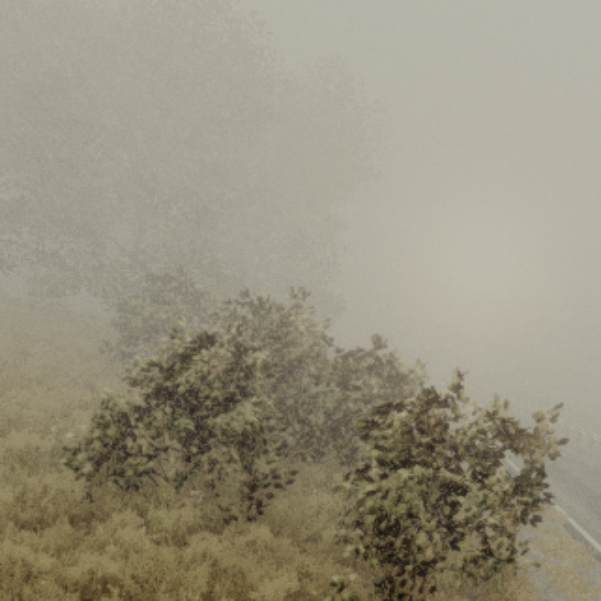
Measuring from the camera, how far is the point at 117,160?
30638 mm

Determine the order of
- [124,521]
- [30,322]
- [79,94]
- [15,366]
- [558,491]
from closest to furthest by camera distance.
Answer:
1. [124,521]
2. [558,491]
3. [15,366]
4. [30,322]
5. [79,94]

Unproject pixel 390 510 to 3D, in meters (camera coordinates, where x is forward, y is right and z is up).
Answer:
(6.03, 0.96, -2.23)

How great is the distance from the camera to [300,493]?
10440mm

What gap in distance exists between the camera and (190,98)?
29.4m

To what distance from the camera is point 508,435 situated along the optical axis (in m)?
6.18

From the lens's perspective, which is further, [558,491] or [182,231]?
[182,231]

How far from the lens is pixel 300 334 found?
41.1 feet

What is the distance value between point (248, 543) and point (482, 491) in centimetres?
343

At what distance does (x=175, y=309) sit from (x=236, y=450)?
11705mm

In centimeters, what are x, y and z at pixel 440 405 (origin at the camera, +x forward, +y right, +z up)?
(694, 171, -128)

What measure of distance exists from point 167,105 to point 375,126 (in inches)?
555

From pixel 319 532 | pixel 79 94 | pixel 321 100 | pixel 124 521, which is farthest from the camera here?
pixel 321 100

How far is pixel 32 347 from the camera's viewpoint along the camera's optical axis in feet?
60.9

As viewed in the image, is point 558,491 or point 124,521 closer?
point 124,521

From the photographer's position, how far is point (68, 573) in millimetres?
6247

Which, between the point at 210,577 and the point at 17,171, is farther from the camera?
the point at 17,171

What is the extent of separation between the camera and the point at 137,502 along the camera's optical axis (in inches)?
336

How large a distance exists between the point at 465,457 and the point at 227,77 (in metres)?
27.6

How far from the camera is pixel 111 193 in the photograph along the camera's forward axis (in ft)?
96.3

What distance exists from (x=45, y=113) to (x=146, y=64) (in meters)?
5.12

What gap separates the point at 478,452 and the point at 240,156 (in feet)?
100
